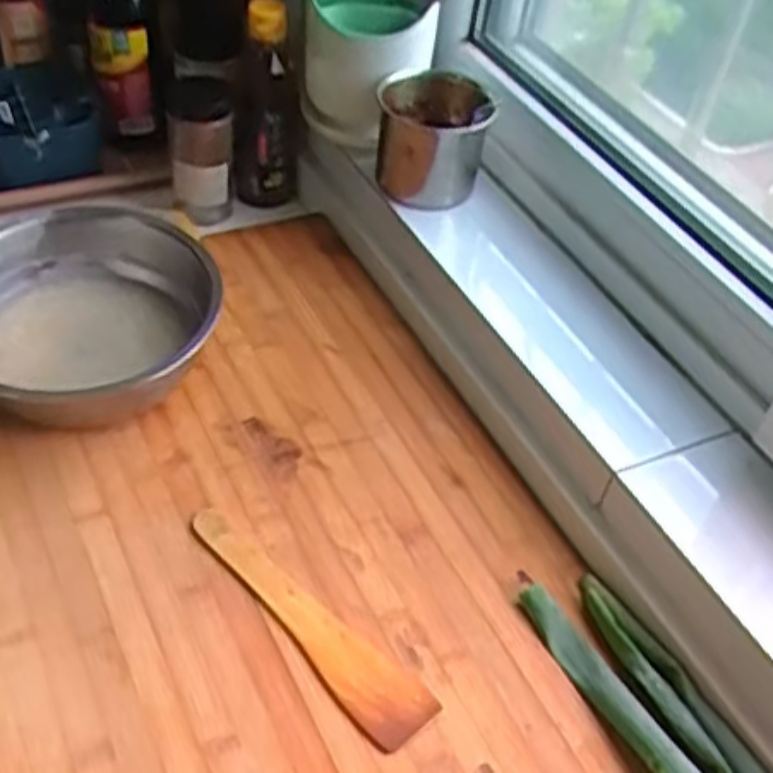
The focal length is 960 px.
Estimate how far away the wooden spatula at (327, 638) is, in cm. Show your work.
Edge pixels: (197, 512), (418, 732)
Actual size ≈ 19.0 cm
Size in pixels = √((418 − 197)² + (732 − 512)²) = 312 px
Depth = focal length × actual size / size in pixels = 960 × 19.0 / 312 = 58.5 cm
